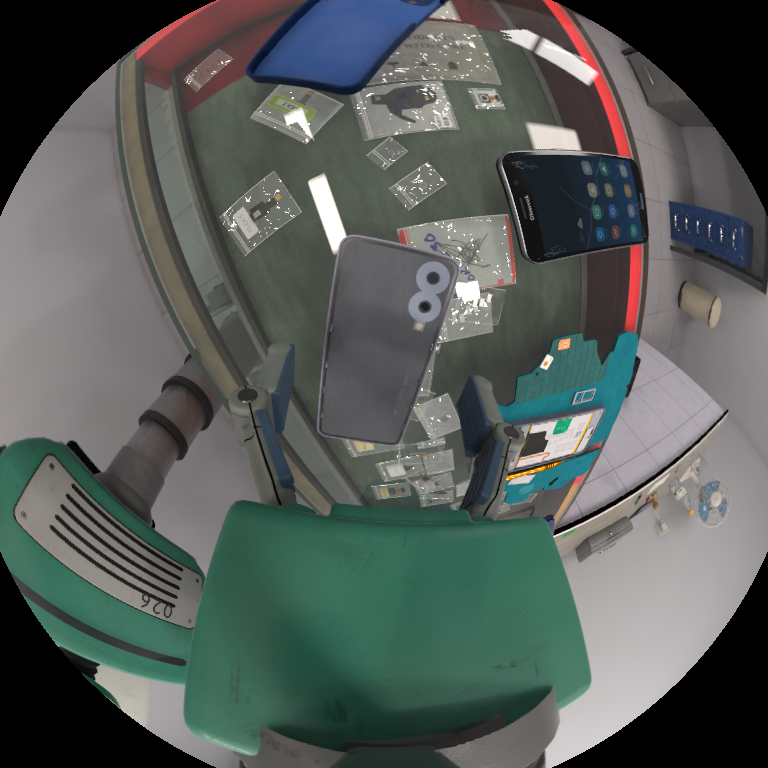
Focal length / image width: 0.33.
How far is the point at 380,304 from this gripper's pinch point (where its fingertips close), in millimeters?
56

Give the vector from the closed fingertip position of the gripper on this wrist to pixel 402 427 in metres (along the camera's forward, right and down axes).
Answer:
(0.084, 0.017, 0.037)

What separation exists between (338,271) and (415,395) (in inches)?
4.20

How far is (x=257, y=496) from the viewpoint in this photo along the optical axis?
4.914 feet

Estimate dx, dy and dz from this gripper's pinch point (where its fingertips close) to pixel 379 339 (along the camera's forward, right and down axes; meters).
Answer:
(0.040, -0.002, -0.030)

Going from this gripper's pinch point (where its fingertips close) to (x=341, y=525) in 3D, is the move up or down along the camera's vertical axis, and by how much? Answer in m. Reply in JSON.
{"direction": "down", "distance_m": 0.025}

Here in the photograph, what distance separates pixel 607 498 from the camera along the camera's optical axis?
1.750ft

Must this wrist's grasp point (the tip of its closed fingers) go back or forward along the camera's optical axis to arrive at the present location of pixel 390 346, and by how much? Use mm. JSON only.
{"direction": "forward", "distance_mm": 43}

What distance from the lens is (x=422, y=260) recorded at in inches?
5.43

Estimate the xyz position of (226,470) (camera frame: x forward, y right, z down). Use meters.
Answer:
(1.297, -0.980, 0.538)

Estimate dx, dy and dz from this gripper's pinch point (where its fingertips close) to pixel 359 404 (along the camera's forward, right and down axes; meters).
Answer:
(0.071, -0.018, 0.016)

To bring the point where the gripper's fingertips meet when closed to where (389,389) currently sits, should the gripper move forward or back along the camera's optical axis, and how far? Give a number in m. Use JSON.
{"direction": "forward", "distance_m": 0.063}

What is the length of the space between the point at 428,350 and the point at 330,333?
6.8cm

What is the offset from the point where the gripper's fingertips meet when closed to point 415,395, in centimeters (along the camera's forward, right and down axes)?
(6.7, 2.5, 0.9)

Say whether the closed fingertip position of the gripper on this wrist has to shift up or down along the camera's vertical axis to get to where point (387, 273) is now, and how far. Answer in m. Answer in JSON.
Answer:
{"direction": "up", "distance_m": 0.067}

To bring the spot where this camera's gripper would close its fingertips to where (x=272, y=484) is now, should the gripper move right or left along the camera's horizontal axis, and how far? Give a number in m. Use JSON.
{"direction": "left", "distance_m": 0.029}

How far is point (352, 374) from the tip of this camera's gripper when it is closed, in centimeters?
5.9

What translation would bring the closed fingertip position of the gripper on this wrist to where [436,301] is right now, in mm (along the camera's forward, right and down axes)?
(25, 34, -52)

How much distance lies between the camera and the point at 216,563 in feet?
0.09

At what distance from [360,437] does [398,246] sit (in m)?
0.16
